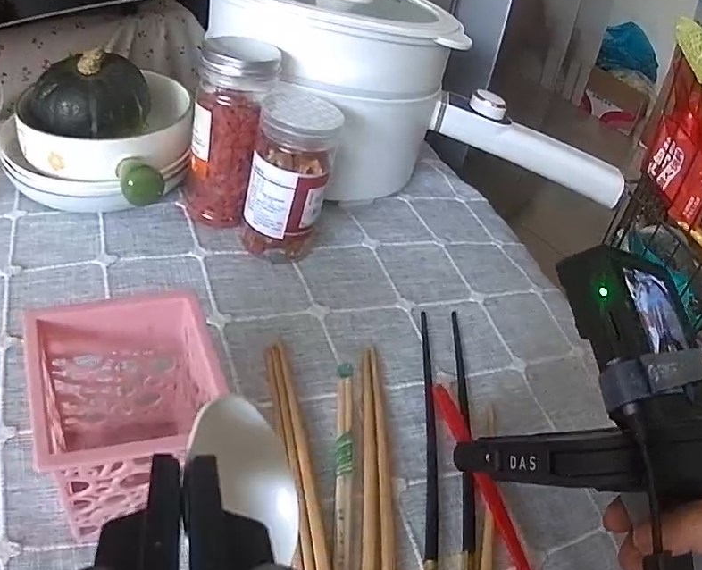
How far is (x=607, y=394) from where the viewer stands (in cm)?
20.8

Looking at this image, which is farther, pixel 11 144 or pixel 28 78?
pixel 28 78

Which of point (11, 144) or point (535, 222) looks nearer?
point (11, 144)

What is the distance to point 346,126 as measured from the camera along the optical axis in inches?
16.71

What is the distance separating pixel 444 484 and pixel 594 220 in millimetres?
1305

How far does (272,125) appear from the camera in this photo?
346 mm

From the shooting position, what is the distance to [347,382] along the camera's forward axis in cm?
34.1

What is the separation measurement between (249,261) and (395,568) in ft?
0.801

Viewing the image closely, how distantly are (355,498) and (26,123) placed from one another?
35.4 centimetres

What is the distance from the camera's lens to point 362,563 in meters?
0.254

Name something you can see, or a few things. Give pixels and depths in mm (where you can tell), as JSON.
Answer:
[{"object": "white spoon", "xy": [242, 465]}, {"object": "pink basket", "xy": [116, 354], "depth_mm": 230}]

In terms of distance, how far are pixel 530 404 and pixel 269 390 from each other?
0.626 ft

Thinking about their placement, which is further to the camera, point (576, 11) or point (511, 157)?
point (576, 11)

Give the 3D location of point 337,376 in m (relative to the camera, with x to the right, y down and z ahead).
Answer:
(-0.008, 0.058, 0.347)

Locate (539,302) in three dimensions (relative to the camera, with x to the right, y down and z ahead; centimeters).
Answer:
(17.0, 1.2, 46.9)

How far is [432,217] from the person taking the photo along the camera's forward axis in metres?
0.523

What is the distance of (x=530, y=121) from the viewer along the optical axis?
0.905 metres

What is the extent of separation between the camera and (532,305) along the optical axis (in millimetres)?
463
